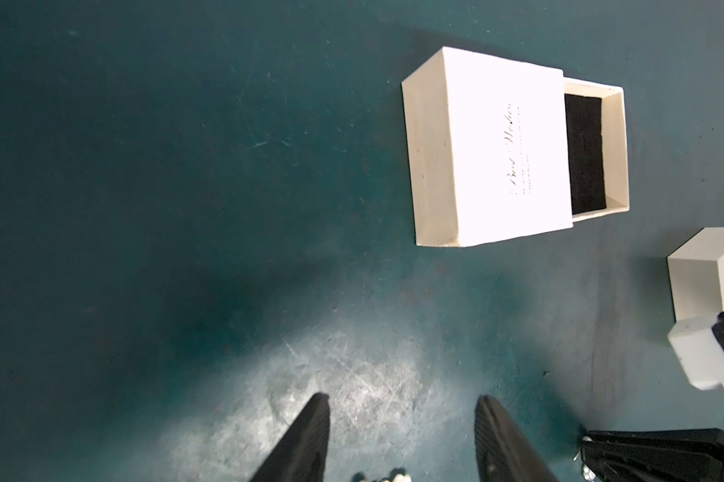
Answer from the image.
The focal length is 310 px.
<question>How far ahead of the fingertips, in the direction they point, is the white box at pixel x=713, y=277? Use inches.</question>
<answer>6.3 in</answer>
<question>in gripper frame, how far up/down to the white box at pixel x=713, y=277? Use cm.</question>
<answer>6.0 cm down</answer>
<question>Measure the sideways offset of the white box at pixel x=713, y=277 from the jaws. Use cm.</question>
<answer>26.3 cm to the right</answer>
